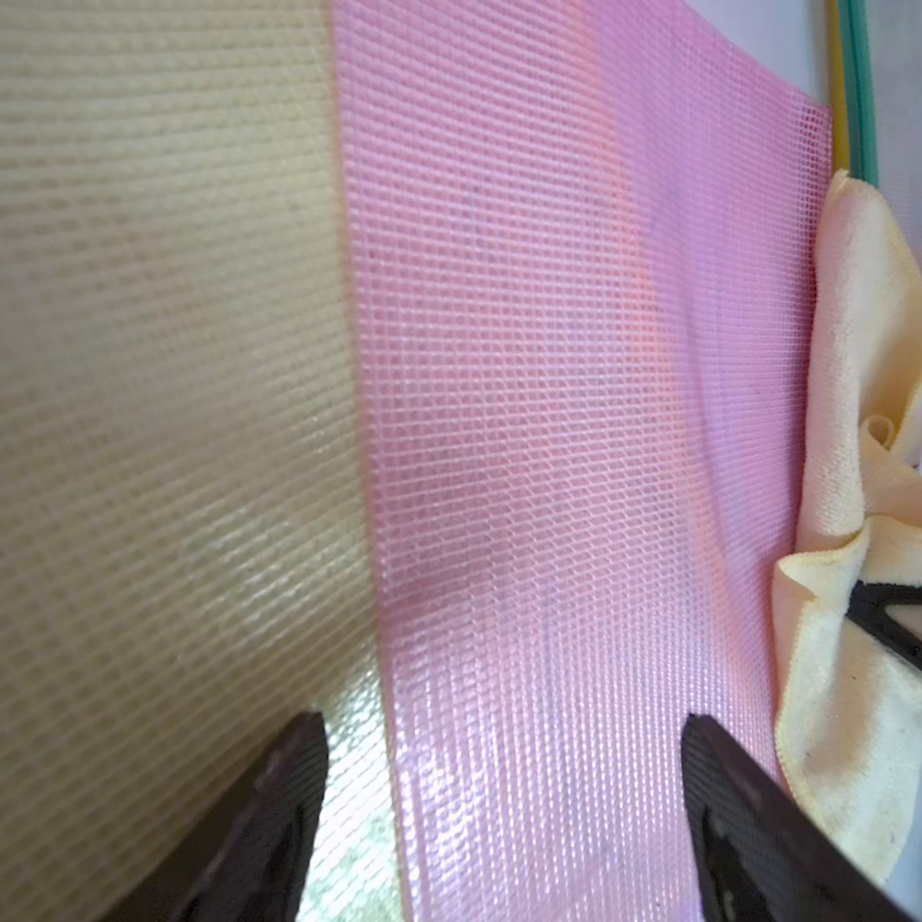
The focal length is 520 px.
fingertips to the yellow document bag at (38, 358) ... left by 6.4 cm, up by 6.7 cm, forward by 0.8 cm
